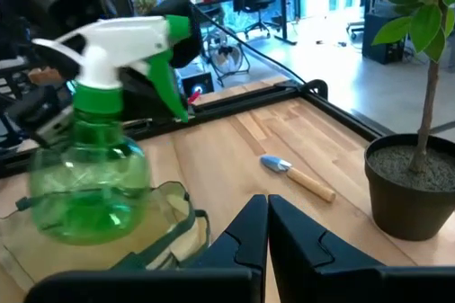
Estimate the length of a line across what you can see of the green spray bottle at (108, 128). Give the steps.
Physical size ~ 16.9 cm
Endpoints: (106, 242), (111, 20)
Size in pixels = sqrt((111 - 106)**2 + (242 - 20)**2) = 222 px
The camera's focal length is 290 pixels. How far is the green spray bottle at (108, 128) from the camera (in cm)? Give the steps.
Distance = focal length * physical size / size in pixels = 290 * 16.9 / 222 = 22.1 cm
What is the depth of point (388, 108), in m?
2.384
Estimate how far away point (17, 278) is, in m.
0.263
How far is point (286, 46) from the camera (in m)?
4.285
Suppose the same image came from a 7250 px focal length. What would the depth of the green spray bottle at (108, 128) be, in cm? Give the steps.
Distance = focal length * physical size / size in pixels = 7250 * 16.9 / 222 = 551.9 cm
